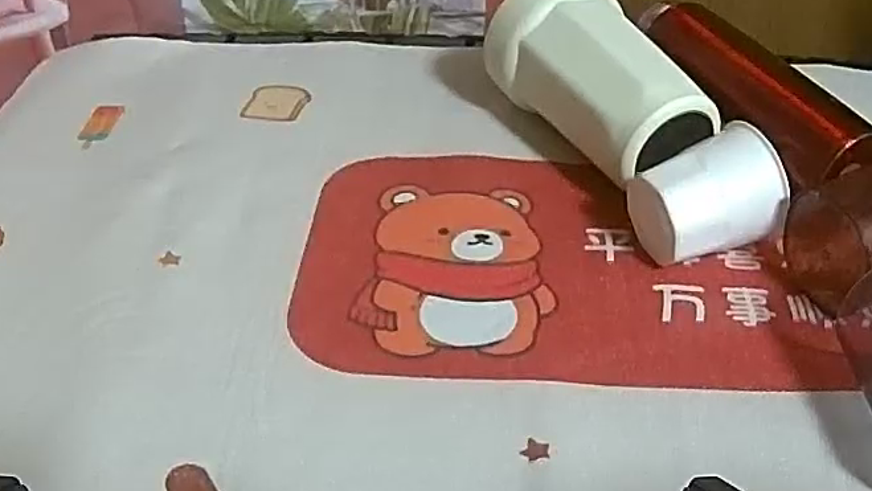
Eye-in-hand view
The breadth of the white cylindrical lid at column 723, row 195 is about 0.054 meters.
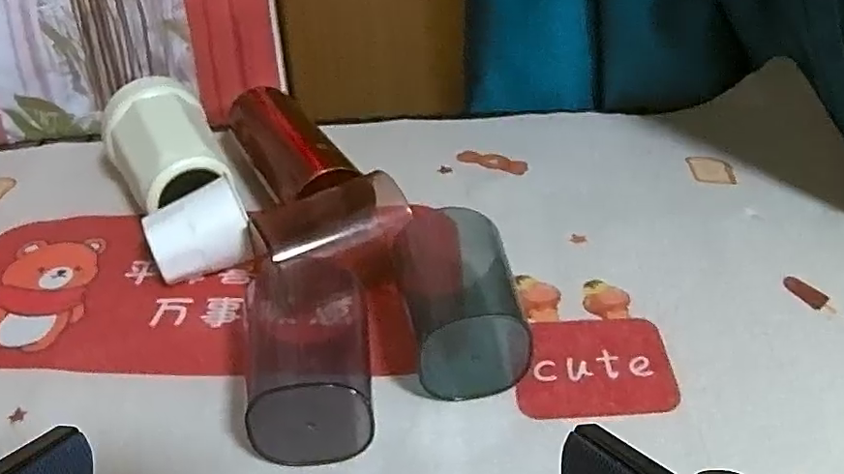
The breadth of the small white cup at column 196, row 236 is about 0.067 meters.
